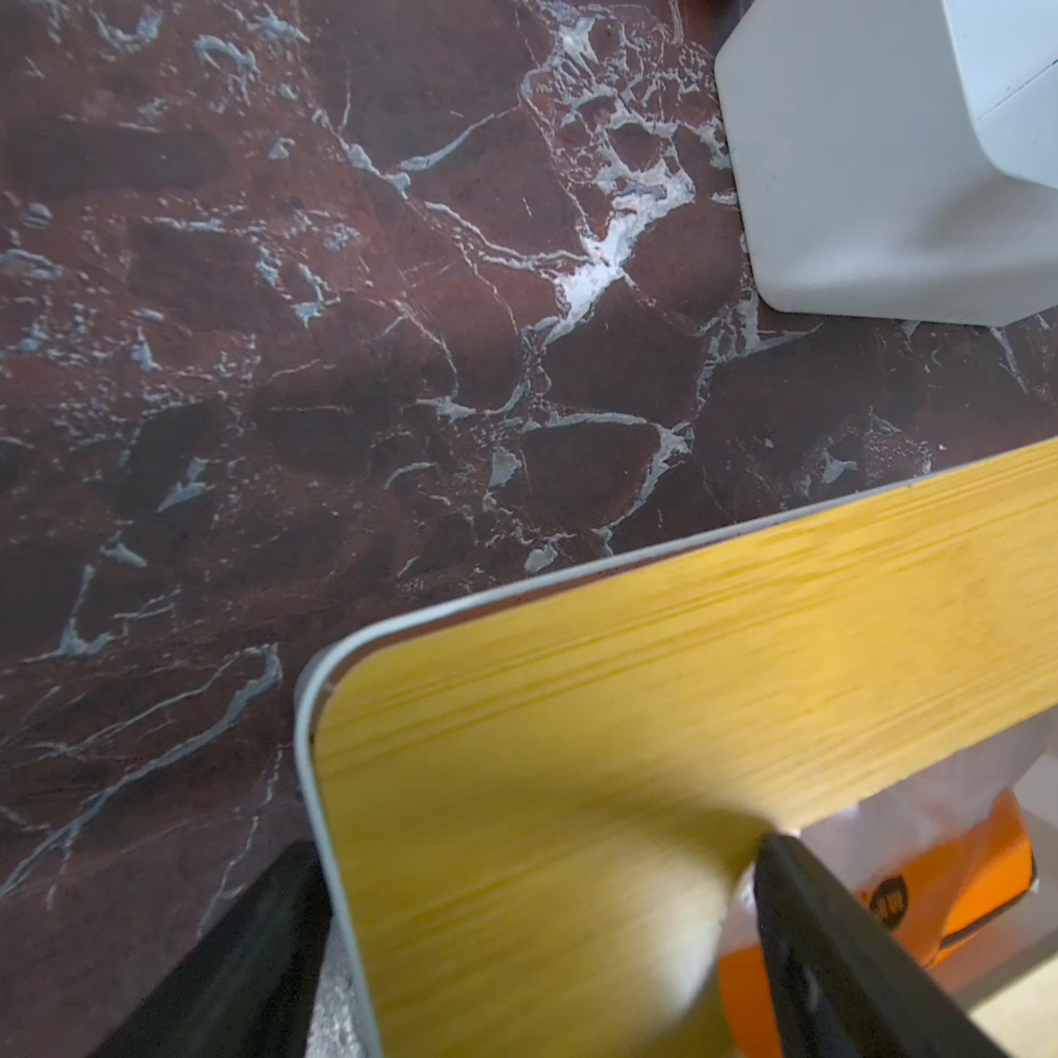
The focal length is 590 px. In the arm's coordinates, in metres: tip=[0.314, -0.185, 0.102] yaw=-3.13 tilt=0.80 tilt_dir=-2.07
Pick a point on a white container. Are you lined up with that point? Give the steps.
White container: at (943, 134)
Going straight down, the gripper lands at: (540, 862)
Offset right in the image ≈ 0.140 m
Offset up in the image ≈ 0.183 m
Image right, in the arm's axes = (cos(yaw), sin(yaw)) = (cos(-3.13), sin(-3.13)) = (-1.000, -0.012)
Image up, in the arm's axes = (-sin(yaw), cos(yaw)) = (0.012, -1.000)
Move = offset right · image right + offset up · image up = 0.140 · (-1.000, -0.012) + 0.183 · (0.012, -1.000) = (-0.138, -0.185) m
Goal = tip + move = (0.314, -0.185) + (-0.138, -0.185) = (0.176, -0.370) m
Length of the move = √((-0.138)² + (-0.185)²) = 0.231 m
Lined up (within 0.02 m)? 0.231 ≥ 0.02, so no
